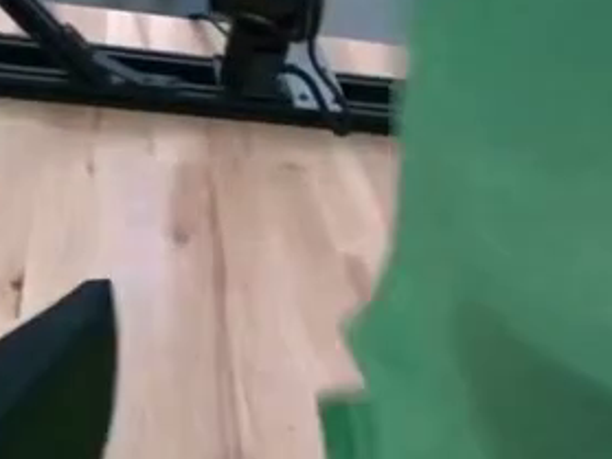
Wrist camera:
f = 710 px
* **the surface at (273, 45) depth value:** 23.5 in
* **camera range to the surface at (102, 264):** 18.0 in
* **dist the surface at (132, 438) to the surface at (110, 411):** 11.6 in
